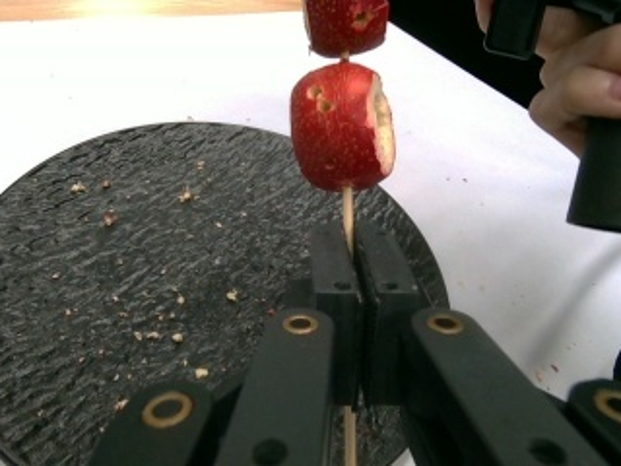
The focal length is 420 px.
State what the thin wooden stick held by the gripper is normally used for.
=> It is normally used for holding pieces of food together for cooking, serving or eating.
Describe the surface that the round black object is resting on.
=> It is resting on a plain white surface.
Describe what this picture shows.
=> A black gripper holds a wooden skewer with red fruit pieces on it above a round, textured black plate scattered with crumbs, while a person's hand holds a black object at the upper right.
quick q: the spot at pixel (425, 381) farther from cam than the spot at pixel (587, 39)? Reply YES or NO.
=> NO
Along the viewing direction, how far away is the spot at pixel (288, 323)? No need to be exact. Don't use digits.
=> seven centimetres
